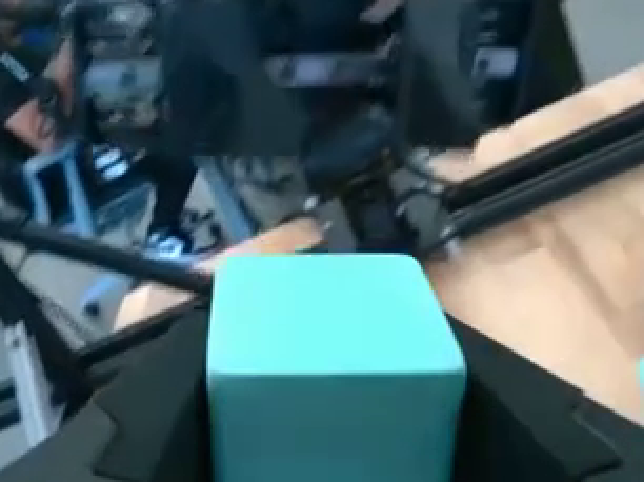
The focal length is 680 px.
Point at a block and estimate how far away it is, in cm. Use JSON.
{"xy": [333, 365], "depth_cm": 8.0}
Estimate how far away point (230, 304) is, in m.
0.092
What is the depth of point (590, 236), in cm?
54.9
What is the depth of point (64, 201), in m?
2.144
